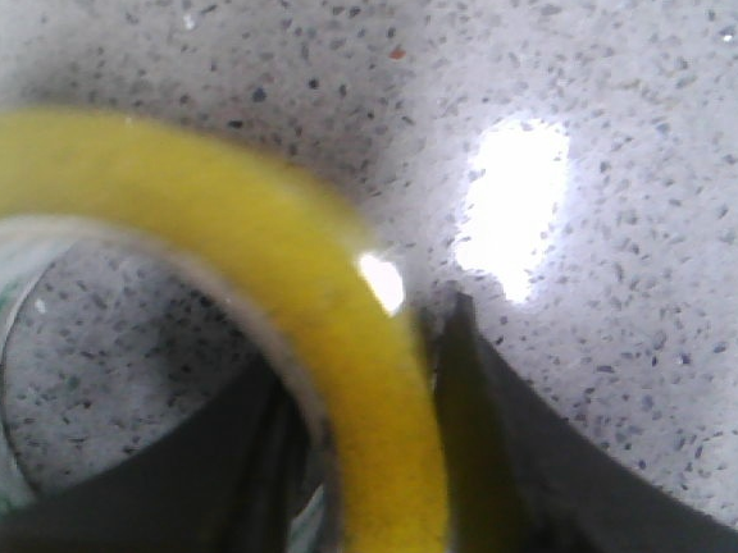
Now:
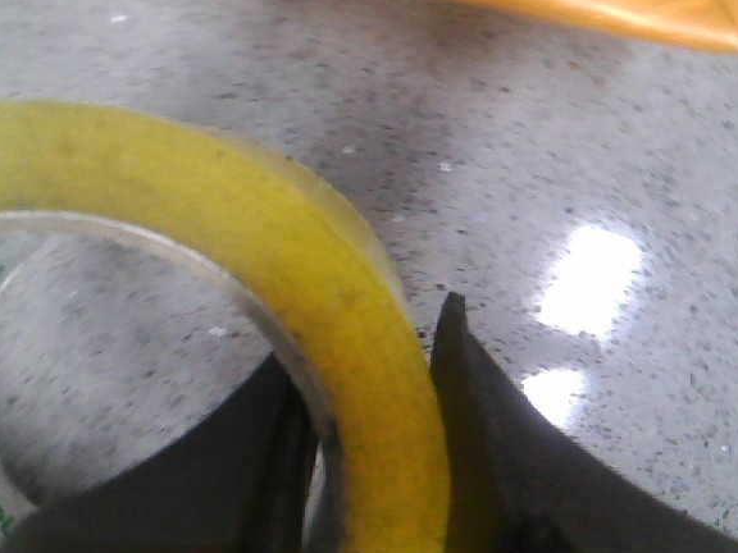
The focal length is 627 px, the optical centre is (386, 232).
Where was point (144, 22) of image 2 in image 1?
out of view
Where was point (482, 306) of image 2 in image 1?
hidden
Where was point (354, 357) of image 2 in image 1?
moved
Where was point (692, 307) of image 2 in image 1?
[604, 165]
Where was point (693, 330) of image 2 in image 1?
[611, 200]
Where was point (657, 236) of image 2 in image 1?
[534, 65]
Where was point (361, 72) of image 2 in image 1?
out of view
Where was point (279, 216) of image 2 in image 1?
moved
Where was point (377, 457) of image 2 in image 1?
moved
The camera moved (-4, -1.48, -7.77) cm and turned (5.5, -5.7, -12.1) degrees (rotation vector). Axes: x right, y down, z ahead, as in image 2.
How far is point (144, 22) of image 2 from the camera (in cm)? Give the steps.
In image 1: out of view, so can't triangulate
Depth by eye ≈ 22.9 cm
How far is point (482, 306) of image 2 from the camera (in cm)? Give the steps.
In image 1: hidden, so can't triangulate
Depth by eye ≈ 21.4 cm
